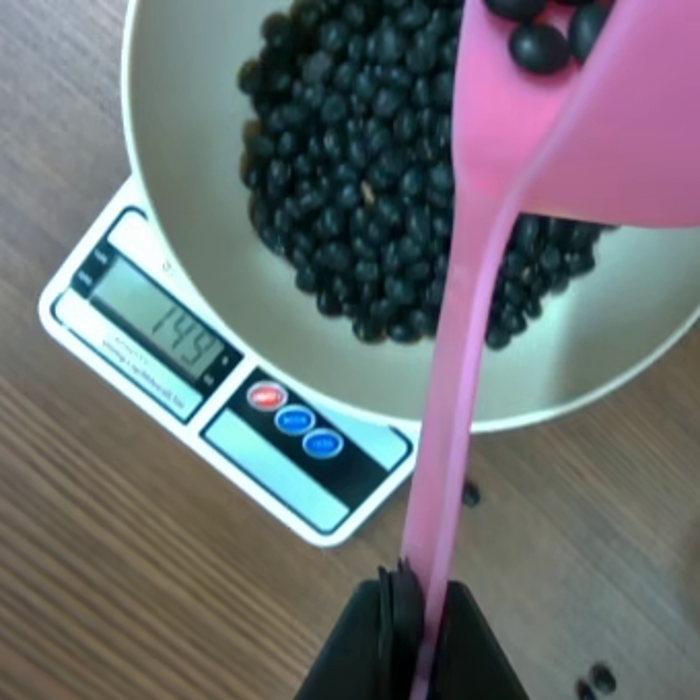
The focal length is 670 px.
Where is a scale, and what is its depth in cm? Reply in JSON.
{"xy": [320, 464], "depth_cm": 26.7}
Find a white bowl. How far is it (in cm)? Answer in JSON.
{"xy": [631, 307], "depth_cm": 20.3}
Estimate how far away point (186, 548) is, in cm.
29.0
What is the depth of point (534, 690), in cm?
31.2
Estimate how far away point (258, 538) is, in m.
0.291
